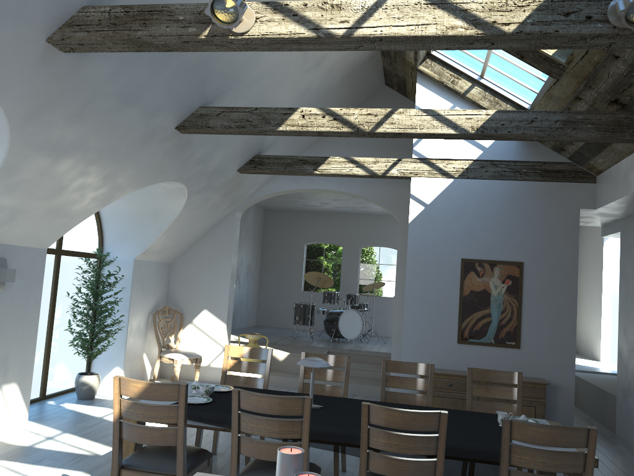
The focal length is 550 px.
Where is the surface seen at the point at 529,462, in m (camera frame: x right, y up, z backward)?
(1.10, -1.17, -2.85)

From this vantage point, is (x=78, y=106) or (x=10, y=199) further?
(x=10, y=199)

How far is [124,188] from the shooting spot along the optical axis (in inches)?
232

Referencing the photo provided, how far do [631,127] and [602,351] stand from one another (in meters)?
7.47

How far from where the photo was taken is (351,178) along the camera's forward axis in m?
8.46

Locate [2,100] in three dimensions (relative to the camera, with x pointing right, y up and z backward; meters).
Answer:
(-2.16, 0.95, -3.78)

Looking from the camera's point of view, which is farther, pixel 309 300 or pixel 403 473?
pixel 309 300

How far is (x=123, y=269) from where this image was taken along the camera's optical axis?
7718 mm

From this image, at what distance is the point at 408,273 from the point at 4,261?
4471 millimetres

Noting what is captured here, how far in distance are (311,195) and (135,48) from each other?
7.77 metres

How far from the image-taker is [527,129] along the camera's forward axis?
4935 mm

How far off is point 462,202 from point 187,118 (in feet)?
11.5

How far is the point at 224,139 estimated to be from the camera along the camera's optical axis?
646 cm

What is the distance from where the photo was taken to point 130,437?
3.27 metres

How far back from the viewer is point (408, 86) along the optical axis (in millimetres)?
7920

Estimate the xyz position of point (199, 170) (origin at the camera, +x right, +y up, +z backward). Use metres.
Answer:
(-1.44, 0.83, -6.70)

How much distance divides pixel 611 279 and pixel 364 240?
5419 millimetres

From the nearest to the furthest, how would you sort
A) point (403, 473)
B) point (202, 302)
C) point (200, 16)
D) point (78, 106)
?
point (403, 473) → point (200, 16) → point (78, 106) → point (202, 302)

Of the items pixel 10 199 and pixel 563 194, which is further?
pixel 563 194

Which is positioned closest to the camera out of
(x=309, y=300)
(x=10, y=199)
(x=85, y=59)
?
(x=85, y=59)

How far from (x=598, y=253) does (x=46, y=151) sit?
417 inches

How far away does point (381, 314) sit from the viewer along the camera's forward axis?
13.3 m

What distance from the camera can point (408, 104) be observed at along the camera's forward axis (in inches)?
332
